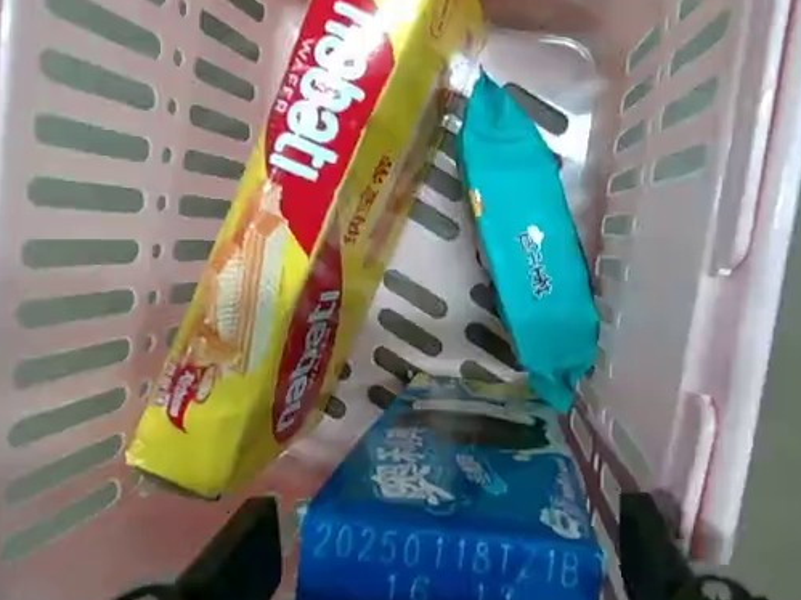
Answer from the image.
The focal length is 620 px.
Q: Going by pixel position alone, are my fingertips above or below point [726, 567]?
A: above
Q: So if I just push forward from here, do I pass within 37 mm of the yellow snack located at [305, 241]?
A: no
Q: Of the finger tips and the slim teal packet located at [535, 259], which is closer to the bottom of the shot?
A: the finger tips
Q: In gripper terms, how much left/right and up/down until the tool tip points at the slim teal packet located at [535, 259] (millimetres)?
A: right by 26 and up by 54
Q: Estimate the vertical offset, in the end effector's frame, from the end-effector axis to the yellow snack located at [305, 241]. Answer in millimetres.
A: up by 63
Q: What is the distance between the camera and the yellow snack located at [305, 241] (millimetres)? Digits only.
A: 196
